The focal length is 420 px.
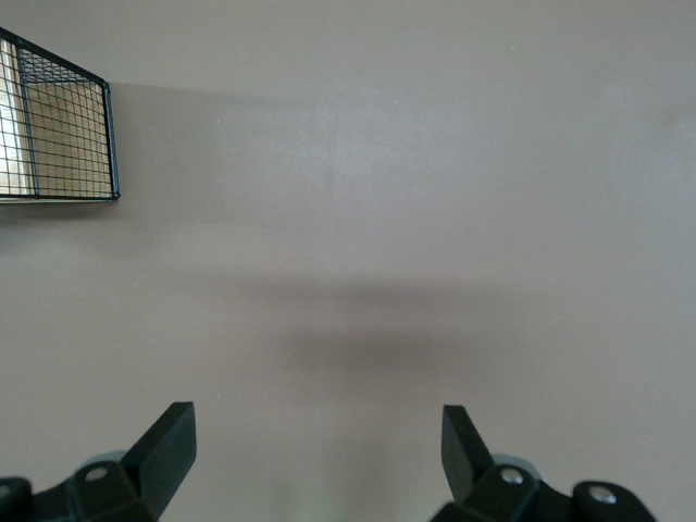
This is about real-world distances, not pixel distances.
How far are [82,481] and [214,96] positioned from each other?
543mm

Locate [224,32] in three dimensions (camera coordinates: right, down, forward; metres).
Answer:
(-0.164, -0.300, 0.544)

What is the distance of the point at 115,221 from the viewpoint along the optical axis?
1.918 ft

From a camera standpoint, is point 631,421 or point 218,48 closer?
point 218,48

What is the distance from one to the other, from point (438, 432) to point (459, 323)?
16.7cm

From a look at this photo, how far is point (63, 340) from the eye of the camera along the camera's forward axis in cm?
61.2

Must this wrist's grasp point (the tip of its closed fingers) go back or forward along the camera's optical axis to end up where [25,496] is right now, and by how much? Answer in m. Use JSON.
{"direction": "back", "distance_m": 0.062}

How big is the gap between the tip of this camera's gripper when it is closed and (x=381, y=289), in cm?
42.6

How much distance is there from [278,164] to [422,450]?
0.460 m

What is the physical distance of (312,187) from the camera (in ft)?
1.868

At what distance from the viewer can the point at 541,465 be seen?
618 millimetres

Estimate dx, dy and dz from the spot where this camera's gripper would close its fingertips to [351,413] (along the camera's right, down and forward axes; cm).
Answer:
(1.2, 16.1, 45.0)

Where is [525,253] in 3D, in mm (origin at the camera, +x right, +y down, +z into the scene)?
(239, -12, 574)

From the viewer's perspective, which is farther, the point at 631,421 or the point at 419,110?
the point at 631,421

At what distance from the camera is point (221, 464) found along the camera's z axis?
632mm

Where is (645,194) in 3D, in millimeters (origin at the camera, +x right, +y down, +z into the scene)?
(394, -92, 557)

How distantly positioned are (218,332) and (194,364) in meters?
0.063

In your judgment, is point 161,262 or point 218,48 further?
point 161,262

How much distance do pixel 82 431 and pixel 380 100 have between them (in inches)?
25.61

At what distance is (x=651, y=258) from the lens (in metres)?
0.569

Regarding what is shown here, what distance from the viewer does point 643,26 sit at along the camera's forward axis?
0.527 meters

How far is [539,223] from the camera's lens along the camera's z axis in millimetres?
567

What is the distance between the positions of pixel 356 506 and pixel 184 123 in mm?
608

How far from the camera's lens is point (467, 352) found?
0.596 meters

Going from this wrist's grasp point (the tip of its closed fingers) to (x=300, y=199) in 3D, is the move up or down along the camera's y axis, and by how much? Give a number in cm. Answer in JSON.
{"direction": "up", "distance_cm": 14.5}
